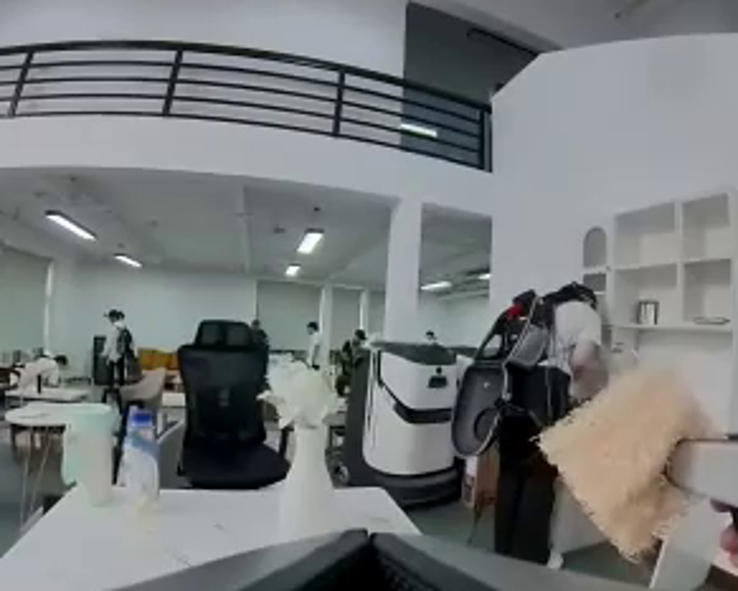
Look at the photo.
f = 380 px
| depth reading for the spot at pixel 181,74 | 3.15 metres |
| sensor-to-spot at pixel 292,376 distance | 0.63 metres |
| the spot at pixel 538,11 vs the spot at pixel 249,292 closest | The spot at pixel 538,11 |
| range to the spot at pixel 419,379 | 2.38 metres |
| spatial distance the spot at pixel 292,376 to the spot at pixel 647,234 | 2.42 metres |
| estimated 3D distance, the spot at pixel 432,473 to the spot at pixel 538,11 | 5.17 metres |
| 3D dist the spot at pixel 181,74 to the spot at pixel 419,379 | 3.40 metres |
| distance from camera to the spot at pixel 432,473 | 2.39 metres |
